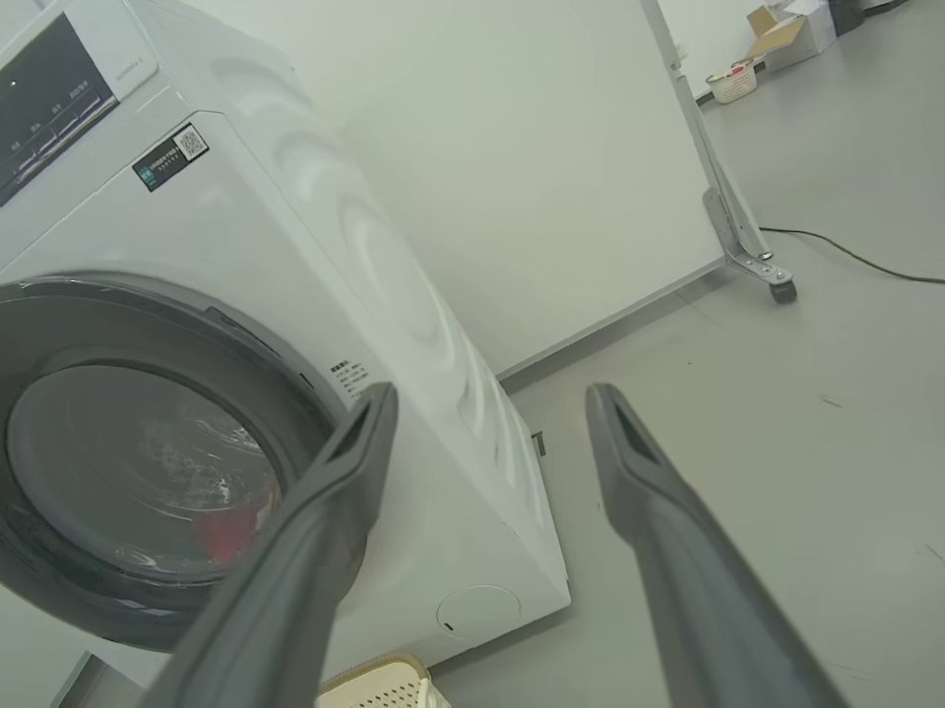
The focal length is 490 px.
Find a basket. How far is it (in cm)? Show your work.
Position in the image: (733, 85)
Opposite edges: (712, 93), (754, 72)
Apparent size = √((754 − 712)² + (93 − 72)²) = 47 px
Real size ≈ 21.9 cm
Distance = focal length × real size ÷ apparent size = 490 × 21.9 ÷ 47 = 228.3 cm
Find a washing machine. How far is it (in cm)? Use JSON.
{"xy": [139, 286], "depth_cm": 37.6}
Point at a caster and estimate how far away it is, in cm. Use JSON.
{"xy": [782, 291], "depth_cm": 86.7}
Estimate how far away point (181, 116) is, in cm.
34.2
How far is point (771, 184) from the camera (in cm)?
131.6
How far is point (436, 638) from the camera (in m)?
0.586
